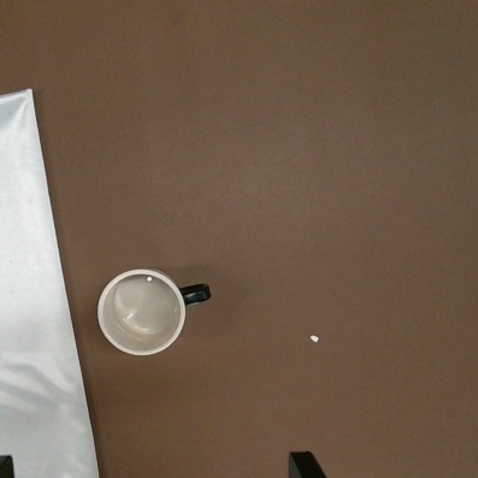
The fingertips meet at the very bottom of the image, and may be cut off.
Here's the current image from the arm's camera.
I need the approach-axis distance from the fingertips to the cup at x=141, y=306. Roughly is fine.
43 cm along the approach axis.
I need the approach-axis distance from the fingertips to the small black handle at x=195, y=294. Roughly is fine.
37 cm along the approach axis.
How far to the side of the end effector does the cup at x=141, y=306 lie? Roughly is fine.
Something like 4 cm to the left.
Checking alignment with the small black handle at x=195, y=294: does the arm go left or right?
Right, judging by the image.
